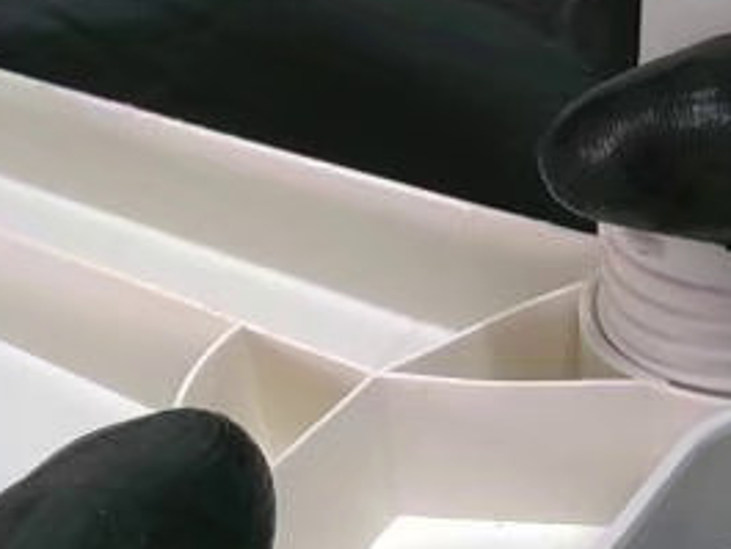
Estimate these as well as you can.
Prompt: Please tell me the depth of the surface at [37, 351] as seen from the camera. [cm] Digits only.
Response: 22.0

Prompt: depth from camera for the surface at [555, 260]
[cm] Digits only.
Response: 18.0

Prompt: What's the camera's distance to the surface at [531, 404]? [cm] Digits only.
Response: 15.5

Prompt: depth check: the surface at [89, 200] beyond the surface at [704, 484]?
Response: yep

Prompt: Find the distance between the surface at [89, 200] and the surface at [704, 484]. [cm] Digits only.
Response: 15.4

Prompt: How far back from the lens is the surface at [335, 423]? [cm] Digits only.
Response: 15.4

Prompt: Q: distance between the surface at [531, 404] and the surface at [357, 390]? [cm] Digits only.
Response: 2.5

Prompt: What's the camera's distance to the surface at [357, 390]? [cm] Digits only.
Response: 16.0

